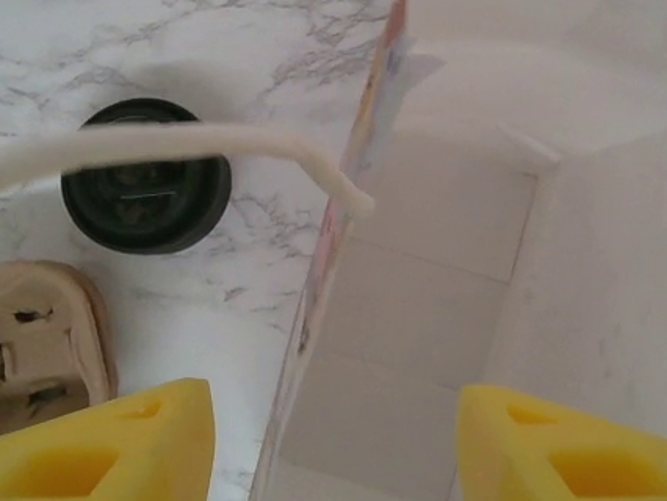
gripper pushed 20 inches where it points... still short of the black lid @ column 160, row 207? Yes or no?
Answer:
no
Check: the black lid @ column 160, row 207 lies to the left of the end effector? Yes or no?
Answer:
yes
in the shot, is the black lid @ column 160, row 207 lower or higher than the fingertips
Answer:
higher
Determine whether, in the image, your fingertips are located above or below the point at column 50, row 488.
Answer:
above
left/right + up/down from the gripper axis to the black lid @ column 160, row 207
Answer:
3.7 inches left, 3.2 inches down
